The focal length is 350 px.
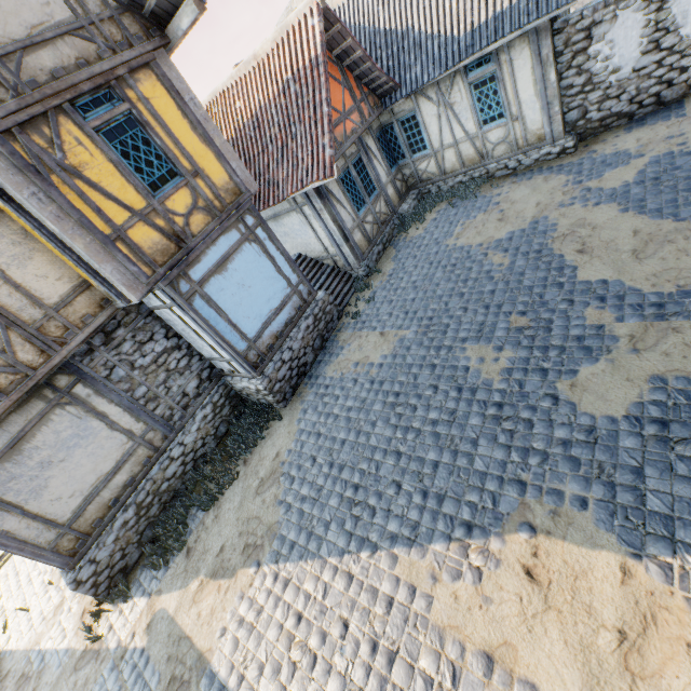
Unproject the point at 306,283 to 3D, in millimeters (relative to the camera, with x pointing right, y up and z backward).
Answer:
(-1081, 1703, -9477)

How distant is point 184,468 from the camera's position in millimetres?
8352

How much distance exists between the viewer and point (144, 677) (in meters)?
5.67

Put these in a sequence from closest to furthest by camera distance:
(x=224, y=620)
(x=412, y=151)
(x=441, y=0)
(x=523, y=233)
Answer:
1. (x=224, y=620)
2. (x=523, y=233)
3. (x=441, y=0)
4. (x=412, y=151)

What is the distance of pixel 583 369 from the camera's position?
5.45 meters

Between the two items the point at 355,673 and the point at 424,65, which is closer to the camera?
the point at 355,673

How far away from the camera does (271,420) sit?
8.47 m

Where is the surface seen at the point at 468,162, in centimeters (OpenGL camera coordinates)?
(410, 612, -1155)

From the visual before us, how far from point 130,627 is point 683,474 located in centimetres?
918

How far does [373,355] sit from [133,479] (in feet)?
19.9

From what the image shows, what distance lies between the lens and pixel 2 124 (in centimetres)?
506

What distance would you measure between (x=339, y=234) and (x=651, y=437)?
8443 mm

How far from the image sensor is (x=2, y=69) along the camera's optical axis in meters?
5.08

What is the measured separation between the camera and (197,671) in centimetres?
530

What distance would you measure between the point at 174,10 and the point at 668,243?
10.0 metres

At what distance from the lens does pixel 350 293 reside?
1084 cm

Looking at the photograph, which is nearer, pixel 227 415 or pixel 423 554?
pixel 423 554

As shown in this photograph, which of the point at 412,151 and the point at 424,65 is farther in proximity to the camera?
the point at 412,151

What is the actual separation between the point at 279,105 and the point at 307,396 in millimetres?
7701

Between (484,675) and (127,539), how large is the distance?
725cm

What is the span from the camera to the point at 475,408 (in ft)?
19.5

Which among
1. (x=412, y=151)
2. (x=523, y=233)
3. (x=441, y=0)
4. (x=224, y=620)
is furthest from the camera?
(x=412, y=151)

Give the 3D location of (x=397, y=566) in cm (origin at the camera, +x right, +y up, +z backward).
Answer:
(74, -312, -488)
